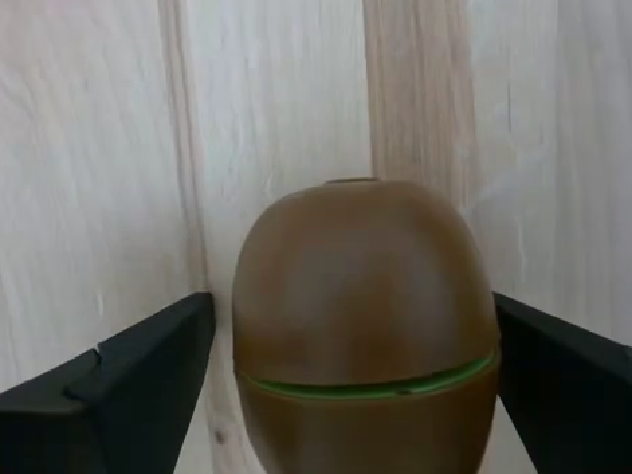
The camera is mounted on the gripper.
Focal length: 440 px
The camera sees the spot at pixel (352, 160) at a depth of 4.2 inches.
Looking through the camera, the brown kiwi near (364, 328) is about 2.9 inches away.
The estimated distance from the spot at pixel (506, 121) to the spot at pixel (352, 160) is 1.5 inches.
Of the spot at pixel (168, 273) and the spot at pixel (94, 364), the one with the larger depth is the spot at pixel (168, 273).
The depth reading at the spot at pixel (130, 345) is 2.9 inches.
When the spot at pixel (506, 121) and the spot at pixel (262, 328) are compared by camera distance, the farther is the spot at pixel (506, 121).
